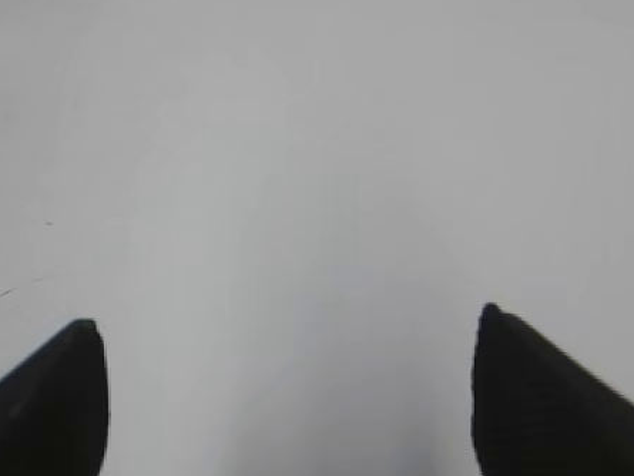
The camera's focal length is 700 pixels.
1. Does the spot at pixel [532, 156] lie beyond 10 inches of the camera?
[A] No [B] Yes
[B] Yes
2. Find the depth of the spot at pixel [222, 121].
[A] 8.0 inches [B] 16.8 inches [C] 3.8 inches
[B] 16.8 inches
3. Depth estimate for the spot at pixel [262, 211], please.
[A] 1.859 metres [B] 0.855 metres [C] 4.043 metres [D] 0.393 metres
[D] 0.393 metres
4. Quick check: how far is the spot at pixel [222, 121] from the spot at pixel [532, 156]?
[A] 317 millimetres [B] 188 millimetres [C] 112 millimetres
[B] 188 millimetres
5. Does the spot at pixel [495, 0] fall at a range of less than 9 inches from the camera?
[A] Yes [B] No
[B] No
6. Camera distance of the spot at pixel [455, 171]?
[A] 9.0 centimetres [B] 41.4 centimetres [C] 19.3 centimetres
[B] 41.4 centimetres
